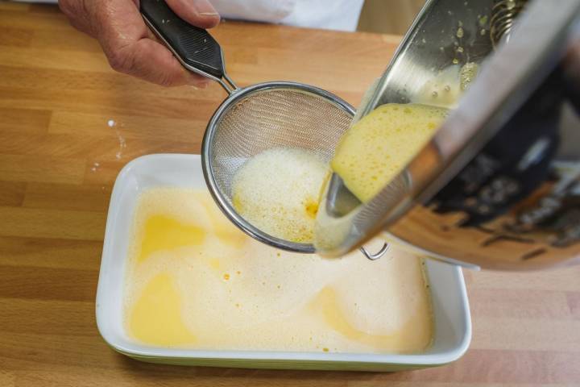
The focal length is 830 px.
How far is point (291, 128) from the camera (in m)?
0.691
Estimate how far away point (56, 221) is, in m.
0.648
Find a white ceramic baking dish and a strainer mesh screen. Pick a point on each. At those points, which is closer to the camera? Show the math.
White ceramic baking dish: at (292, 360), depth ≈ 57.7 cm
Strainer mesh screen: at (273, 128), depth ≈ 69.0 cm
Compare the depths: 57.7 < 69.0
Closer to the camera: white ceramic baking dish
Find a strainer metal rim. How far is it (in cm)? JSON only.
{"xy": [209, 163], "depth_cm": 61.7}
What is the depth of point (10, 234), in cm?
63.7
